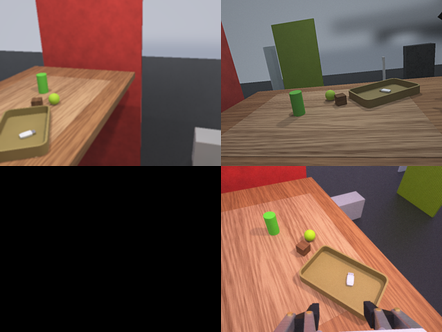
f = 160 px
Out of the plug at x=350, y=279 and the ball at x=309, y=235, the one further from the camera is the ball.
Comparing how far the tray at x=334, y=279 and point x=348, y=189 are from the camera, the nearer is the tray at x=334, y=279.
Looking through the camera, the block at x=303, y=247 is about 42.8 cm away.
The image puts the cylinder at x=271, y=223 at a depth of 45.4 cm.
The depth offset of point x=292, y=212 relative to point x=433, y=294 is -82.8 cm.
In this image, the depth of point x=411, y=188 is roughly 226.6 cm.
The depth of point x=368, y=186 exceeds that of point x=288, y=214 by 204.6 cm.
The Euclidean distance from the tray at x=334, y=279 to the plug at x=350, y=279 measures 4.0 cm.
